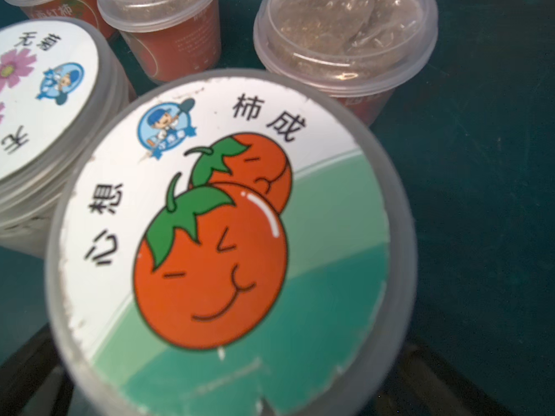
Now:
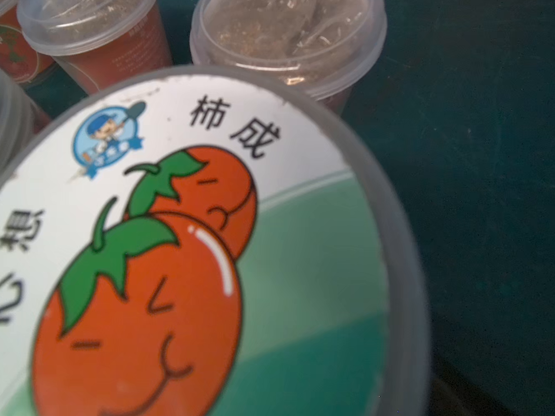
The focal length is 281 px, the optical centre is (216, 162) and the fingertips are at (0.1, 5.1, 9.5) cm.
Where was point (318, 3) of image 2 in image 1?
[374, 7]
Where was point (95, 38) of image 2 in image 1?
[163, 20]
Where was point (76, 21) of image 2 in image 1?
[149, 3]
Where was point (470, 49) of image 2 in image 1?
[510, 64]
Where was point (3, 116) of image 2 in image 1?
[114, 80]
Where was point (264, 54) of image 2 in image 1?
[323, 49]
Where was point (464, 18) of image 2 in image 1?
[508, 33]
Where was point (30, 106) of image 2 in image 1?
[126, 74]
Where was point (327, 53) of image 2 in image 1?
[380, 55]
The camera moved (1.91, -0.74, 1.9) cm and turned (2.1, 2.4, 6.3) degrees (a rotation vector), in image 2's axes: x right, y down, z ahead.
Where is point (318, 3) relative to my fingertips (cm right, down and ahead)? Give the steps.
Same point in image 1: (374, 7)
Lens distortion: small, but non-square pixels can throw off triangulation
Depth ≈ 12.6 cm
Right of the camera ≈ 4.6 cm
Down from the camera ≈ -6.7 cm
Offset = (right, down, depth) - fingertips = (4.6, -6.7, 12.6) - (0.1, 5.1, 9.5) = (4.5, -11.8, 3.1) cm
Between the fingers? no
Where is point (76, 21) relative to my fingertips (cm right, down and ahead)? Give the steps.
Same point in image 1: (149, 3)
Lens distortion: small
Without the rotation = (149, 3) rotated by (-2.1, -2.4, -6.3) degrees = (121, 23)
Disparity in x = 121 - 76 = 45 px
Pixels from centre = 121 - 216 = -95 px
Depth = (focal length × move right - pixels from centre × move ahead) / disparity = (281 × 1.91 - (-95) × 1.9) / 45 = (536.71 - (-180.5)) / 45 = 717.21 / 45 = 15.9 cm
Right of the camera ≈ -7.9 cm
Down from the camera ≈ -7.4 cm
Offset = (right, down, depth) - fingertips = (-7.9, -7.4, 15.9) - (0.1, 5.1, 9.5) = (-8.0, -12.5, 6.4) cm
Between the fingers? no
